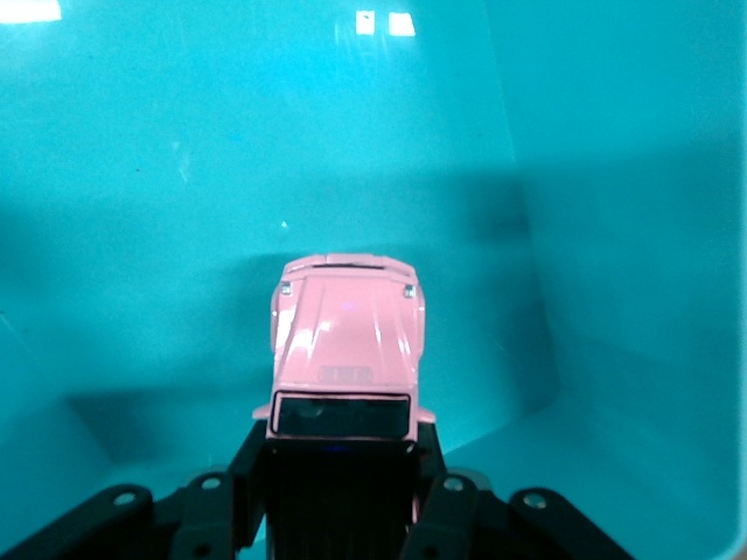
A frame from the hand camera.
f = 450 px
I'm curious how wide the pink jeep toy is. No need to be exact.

I'd put it at 2 inches.

